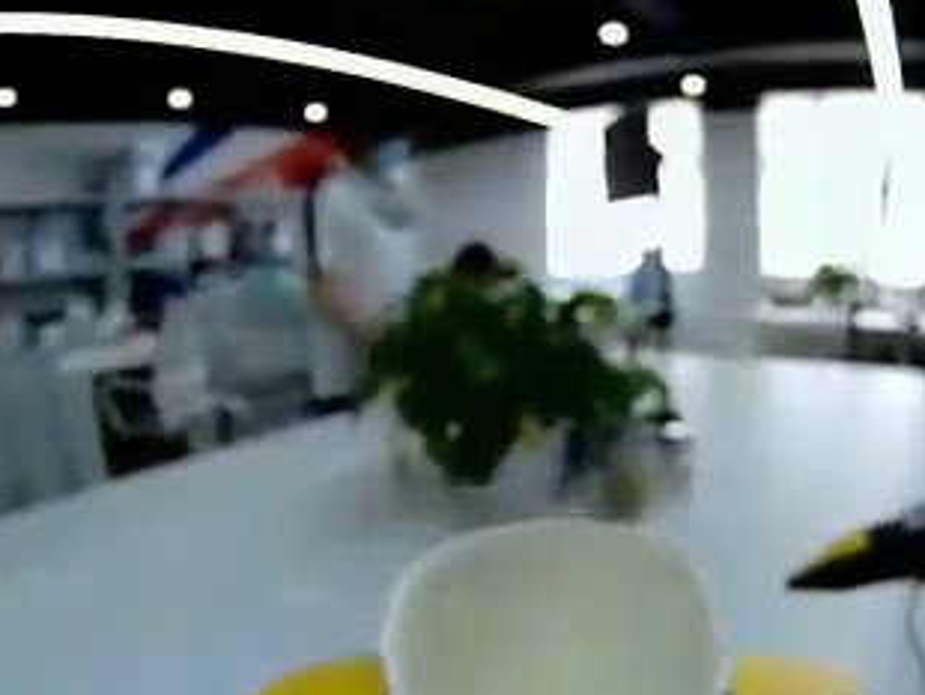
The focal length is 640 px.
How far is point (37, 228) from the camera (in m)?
3.563
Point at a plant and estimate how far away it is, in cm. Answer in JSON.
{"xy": [490, 362], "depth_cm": 69.6}
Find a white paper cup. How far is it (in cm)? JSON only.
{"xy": [550, 645], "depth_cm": 10.7}
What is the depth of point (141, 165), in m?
4.288
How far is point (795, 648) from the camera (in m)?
0.473
